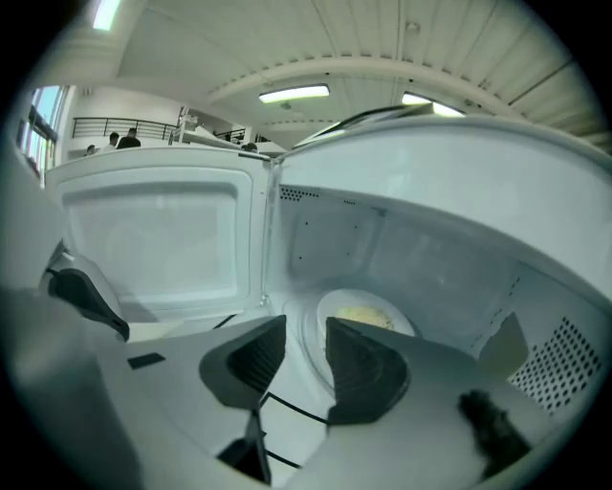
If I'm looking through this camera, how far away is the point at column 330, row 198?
22.0 cm.
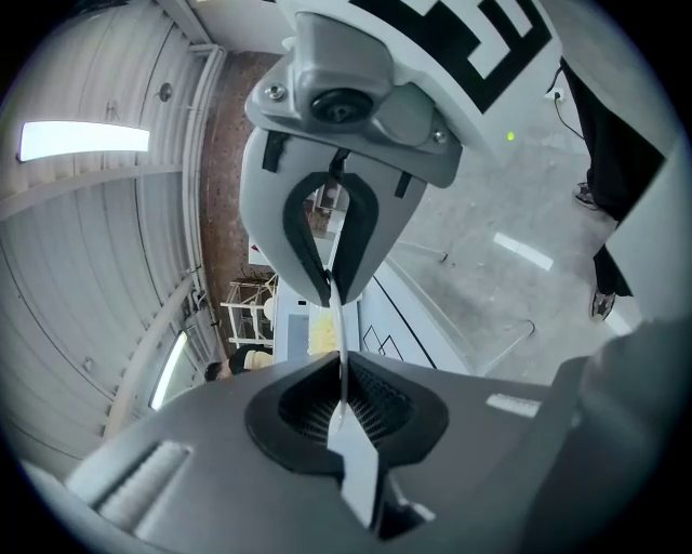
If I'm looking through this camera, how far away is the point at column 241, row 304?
236.2 cm.
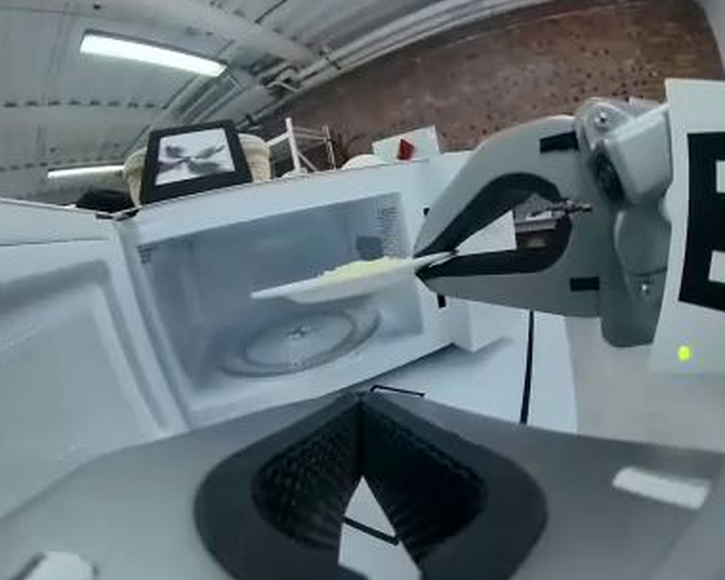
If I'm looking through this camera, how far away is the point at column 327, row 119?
279.4 cm.
